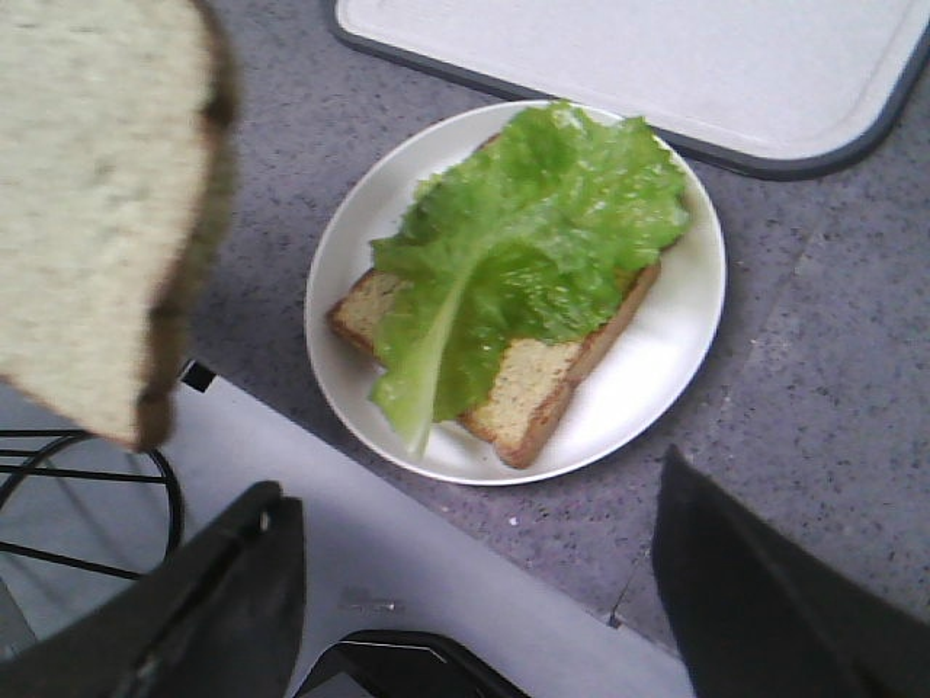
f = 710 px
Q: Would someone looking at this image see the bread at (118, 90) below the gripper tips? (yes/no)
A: no
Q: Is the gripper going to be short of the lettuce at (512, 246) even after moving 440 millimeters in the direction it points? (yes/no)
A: no
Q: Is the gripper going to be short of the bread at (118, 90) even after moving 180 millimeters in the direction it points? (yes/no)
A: no
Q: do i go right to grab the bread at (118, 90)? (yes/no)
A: no
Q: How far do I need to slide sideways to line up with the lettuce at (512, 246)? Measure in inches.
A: 0.6 right
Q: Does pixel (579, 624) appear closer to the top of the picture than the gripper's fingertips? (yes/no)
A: no
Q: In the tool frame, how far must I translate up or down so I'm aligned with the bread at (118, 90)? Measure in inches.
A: 2.5 up
